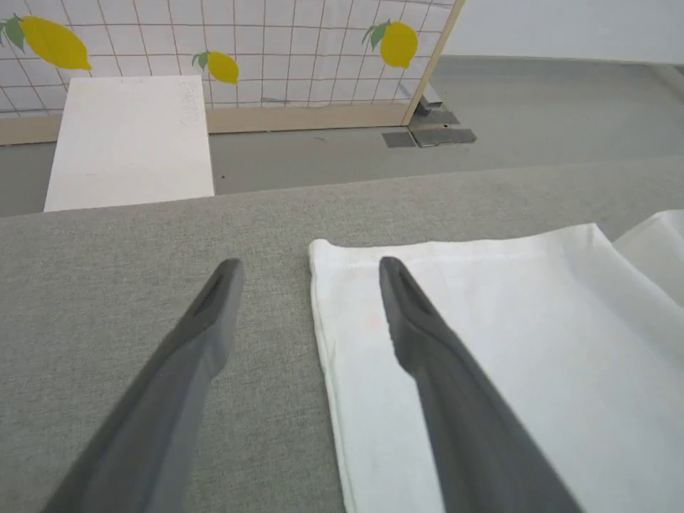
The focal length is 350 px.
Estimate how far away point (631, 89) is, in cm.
107.9
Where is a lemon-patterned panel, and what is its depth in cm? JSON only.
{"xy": [274, 43], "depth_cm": 60.7}
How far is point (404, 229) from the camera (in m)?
0.234
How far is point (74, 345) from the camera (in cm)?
17.3
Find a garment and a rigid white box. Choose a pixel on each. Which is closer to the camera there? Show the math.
Garment: pixel (523, 357), depth ≈ 18.9 cm
Rigid white box: pixel (132, 142), depth ≈ 52.7 cm
Depths: 18.9 < 52.7
Closer to the camera: garment
